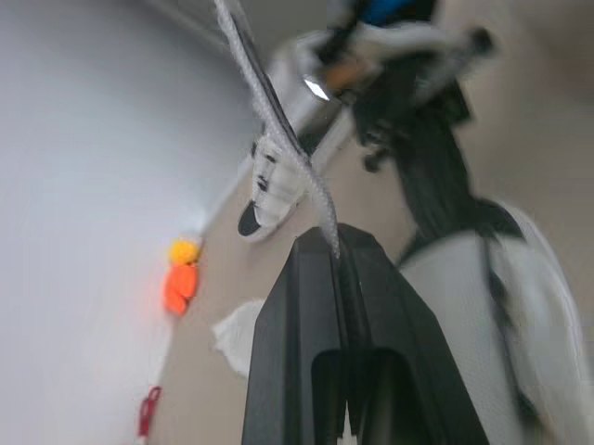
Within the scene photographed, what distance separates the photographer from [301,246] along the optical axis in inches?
3.15

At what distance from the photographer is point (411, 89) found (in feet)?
0.54

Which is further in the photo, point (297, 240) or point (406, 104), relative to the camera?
point (406, 104)

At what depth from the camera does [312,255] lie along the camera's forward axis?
7.6 cm

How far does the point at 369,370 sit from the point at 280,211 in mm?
397

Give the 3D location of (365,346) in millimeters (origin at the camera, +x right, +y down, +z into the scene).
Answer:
(11, 21, 61)

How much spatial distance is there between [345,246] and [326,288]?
0.01 meters

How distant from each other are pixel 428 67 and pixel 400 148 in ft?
0.13

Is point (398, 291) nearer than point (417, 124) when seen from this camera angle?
Yes

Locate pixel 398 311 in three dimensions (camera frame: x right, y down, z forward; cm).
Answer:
(1.8, 1.6, 6.4)

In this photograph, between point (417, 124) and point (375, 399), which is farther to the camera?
point (417, 124)

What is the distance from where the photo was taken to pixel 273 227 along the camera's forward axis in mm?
482

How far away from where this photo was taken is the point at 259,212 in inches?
18.22

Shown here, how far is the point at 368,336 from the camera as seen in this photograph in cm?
6.1

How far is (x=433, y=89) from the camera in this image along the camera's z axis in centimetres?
16.4

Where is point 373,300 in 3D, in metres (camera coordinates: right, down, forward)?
(0.013, 0.014, 0.065)

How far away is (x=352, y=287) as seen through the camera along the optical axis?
0.07 m

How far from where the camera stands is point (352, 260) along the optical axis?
0.241ft

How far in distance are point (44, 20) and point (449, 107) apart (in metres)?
1.01

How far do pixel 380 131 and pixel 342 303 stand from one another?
0.13 meters
